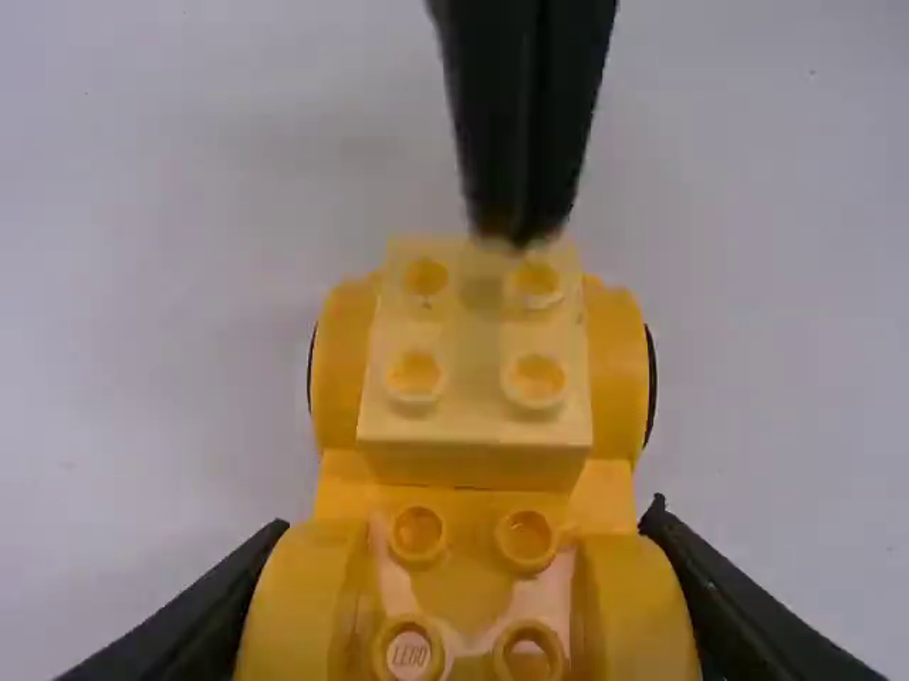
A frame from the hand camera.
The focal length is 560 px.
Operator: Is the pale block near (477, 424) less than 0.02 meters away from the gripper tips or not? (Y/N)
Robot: N
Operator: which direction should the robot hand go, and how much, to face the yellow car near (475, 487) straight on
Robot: right: 0.001 meters and up: 0.016 meters
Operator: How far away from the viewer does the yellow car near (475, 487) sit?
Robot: 0.084 meters
